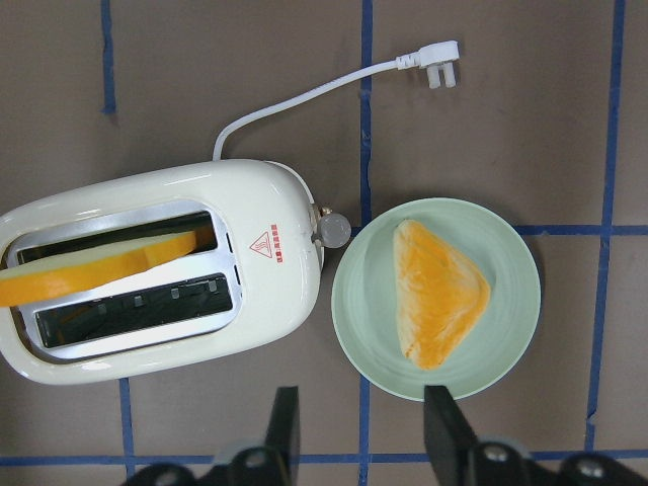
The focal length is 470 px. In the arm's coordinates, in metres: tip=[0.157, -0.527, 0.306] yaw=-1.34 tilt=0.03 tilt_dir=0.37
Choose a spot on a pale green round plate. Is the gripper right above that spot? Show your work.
Pale green round plate: at (362, 304)
Going straight down, the gripper lands at: (340, 284)
Gap right in the image ≈ 0.022 m
Gap up in the image ≈ -0.023 m
Image right, in the arm's axes = (cos(yaw), sin(yaw)) = (cos(-1.34), sin(-1.34)) = (0.229, -0.973)
Image up, in the arm's axes = (-sin(yaw), cos(yaw)) = (0.973, 0.229)
Move = gap right × image right + gap up × image up = 0.022 × (0.229, -0.973) + (-0.023) × (0.973, 0.229) = (-0.017, -0.027) m
Goal = tip + move = (0.157, -0.527) + (-0.017, -0.027) = (0.140, -0.554) m
Distance to move = √((-0.017)² + (-0.027)²) = 0.032 m
Lined up (within 0.02 m)? 0.032 ≥ 0.02, so no
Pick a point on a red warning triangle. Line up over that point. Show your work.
Red warning triangle: at (261, 245)
Going straight down, the gripper lands at: (340, 284)
Gap right in the image ≈ -0.053 m
Gap up in the image ≈ 0.048 m
Image right, in the arm's axes = (cos(yaw), sin(yaw)) = (cos(-1.34), sin(-1.34)) = (0.229, -0.973)
Image up, in the arm's axes = (-sin(yaw), cos(yaw)) = (0.973, 0.229)
Move = gap right × image right + gap up × image up = -0.053 × (0.229, -0.973) + 0.048 × (0.973, 0.229) = (0.035, 0.063) m
Goal = tip + move = (0.157, -0.527) + (0.035, 0.063) = (0.192, -0.464) m
Distance to move = √(0.035² + 0.063²) = 0.072 m
Lined up to begin with (within 0.02 m)? 0.072 ≥ 0.02, so no
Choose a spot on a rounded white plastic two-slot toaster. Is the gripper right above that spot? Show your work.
Rounded white plastic two-slot toaster: at (226, 299)
Going straight down, the gripper lands at: (340, 284)
Gap right in the image ≈ -0.085 m
Gap up in the image ≈ 0.008 m (as if seen from straight overhead; perspective puts the point's pixel below the landing spot)
Image right, in the arm's axes = (cos(yaw), sin(yaw)) = (cos(-1.34), sin(-1.34)) = (0.229, -0.973)
Image up, in the arm's axes = (-sin(yaw), cos(yaw)) = (0.973, 0.229)
Move = gap right × image right + gap up × image up = -0.085 × (0.229, -0.973) + 0.008 × (0.973, 0.229) = (-0.012, 0.085) m
Goal = tip + move = (0.157, -0.527) + (-0.012, 0.085) = (0.145, -0.442) m
Distance to move = √((-0.012)² + 0.085²) = 0.086 m
Lined up (within 0.02 m)? 0.086 ≥ 0.02, so no
